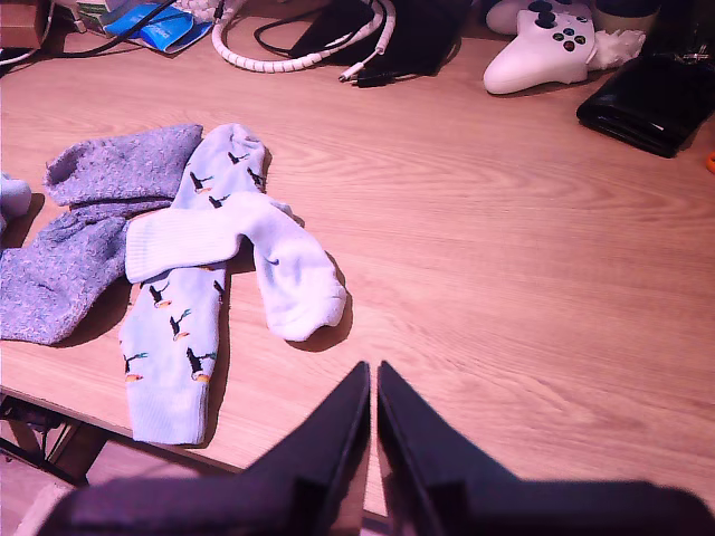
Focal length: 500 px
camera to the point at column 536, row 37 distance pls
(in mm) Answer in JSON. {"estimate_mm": 485}
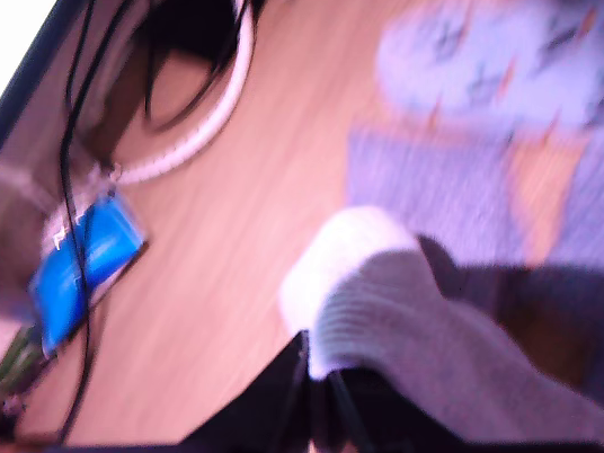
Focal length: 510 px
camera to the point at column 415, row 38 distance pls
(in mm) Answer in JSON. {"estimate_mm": 338}
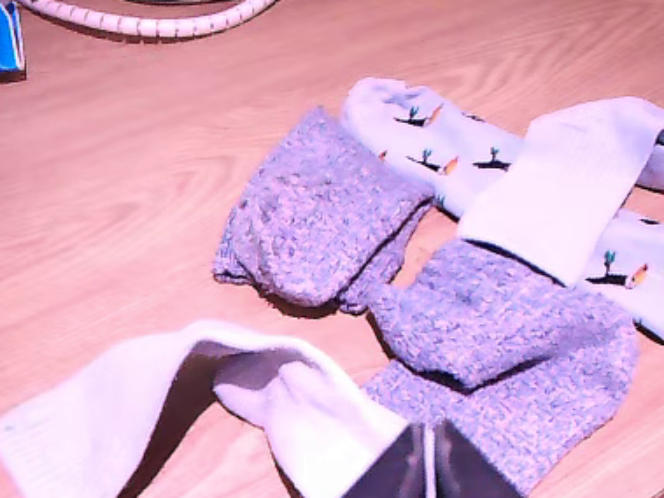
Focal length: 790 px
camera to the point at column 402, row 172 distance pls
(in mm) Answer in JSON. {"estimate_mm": 439}
